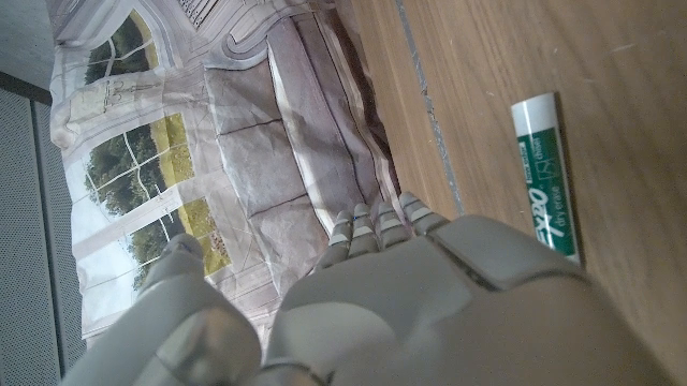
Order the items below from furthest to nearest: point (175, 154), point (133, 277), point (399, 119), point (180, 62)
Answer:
point (180, 62) > point (133, 277) > point (175, 154) > point (399, 119)

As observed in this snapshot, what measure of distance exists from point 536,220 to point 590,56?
2.95 inches

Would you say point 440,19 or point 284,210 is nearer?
point 440,19

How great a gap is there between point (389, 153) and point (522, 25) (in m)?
0.427

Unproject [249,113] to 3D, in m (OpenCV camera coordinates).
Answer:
(-0.203, -0.180, 0.550)

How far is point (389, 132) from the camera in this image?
1.698ft

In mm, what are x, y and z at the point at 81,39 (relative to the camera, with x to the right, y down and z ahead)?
(-697, -398, 653)

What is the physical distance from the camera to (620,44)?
3.73 inches

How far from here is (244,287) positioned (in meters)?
0.531

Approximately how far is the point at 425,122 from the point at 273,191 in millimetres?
356

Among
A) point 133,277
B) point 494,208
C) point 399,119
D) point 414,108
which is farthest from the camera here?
point 133,277

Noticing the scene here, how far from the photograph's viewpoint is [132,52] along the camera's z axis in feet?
2.093

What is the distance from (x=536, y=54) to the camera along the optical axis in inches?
5.17

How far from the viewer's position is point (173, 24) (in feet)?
2.022

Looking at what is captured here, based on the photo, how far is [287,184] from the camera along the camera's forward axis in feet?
1.778

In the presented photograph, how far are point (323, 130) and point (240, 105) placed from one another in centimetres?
19.8

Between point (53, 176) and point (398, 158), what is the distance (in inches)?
36.92

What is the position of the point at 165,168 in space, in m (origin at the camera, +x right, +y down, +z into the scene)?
(-0.361, -0.057, 0.503)

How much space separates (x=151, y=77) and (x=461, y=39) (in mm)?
702

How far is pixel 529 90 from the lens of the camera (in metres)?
0.141

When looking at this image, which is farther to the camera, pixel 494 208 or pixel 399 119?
pixel 399 119

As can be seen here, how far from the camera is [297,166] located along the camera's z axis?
0.533 m

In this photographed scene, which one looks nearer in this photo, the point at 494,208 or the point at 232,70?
the point at 494,208
